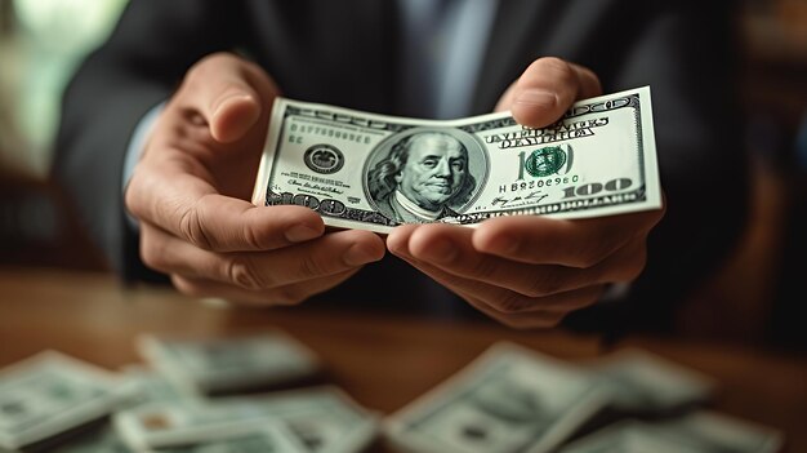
Prompt: What does the 100 dollar bill located at (462, 164) measure lengthwise?
Response: Around 15.2 cm.

Prompt: Depth reading at the 100 dollar bill located at (462, 164)?
Response: Around 48.5 cm.

